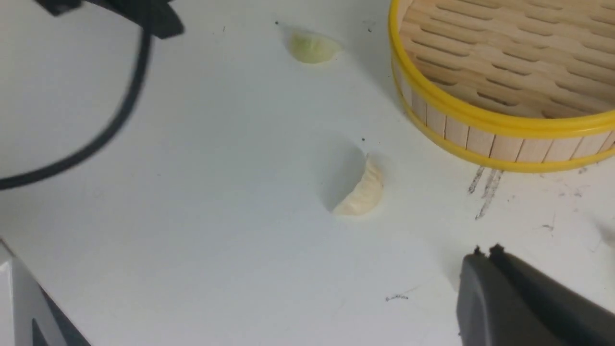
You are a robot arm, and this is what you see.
The point at (x=438, y=98) and the point at (x=506, y=194): distance?
[A] 195 mm [B] 95 mm
Answer: B
Depth estimate for the point at (x=220, y=98), please.
[A] 180 mm [B] 458 mm [C] 287 mm
Answer: B
What's the z-distance of the point at (x=243, y=45) from the camera?
[A] 2089 mm [B] 4334 mm [C] 1007 mm [D] 485 mm
Answer: D
Next, the distance between the point at (x=166, y=230) and the point at (x=244, y=139).
[A] 11 mm [B] 112 mm [C] 24 mm [D] 51 mm
Answer: B
Distance of the point at (x=602, y=69) from camera < 600 mm?
[A] No [B] Yes
Answer: B
checking depth order, the point at (x=166, y=230) or the point at (x=506, y=194) nearer the camera?
[A] the point at (x=166, y=230) [B] the point at (x=506, y=194)
Answer: B
